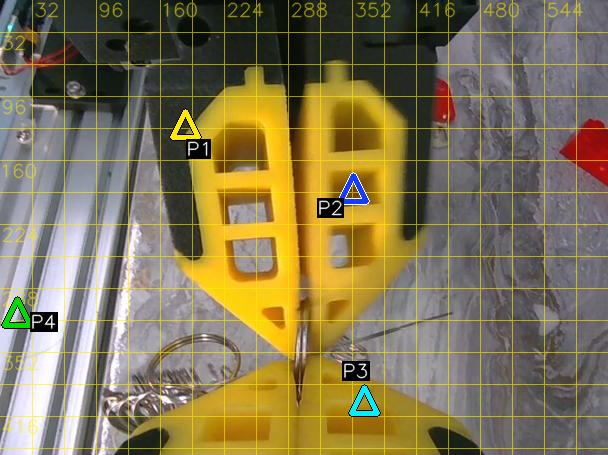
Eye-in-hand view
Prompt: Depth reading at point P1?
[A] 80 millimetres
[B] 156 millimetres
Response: A

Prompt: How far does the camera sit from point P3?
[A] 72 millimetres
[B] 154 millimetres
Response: A

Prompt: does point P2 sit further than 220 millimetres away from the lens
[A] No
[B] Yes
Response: A

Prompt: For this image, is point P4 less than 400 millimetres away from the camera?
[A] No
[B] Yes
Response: B

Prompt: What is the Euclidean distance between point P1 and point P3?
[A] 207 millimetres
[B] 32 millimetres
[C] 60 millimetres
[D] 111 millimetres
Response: C

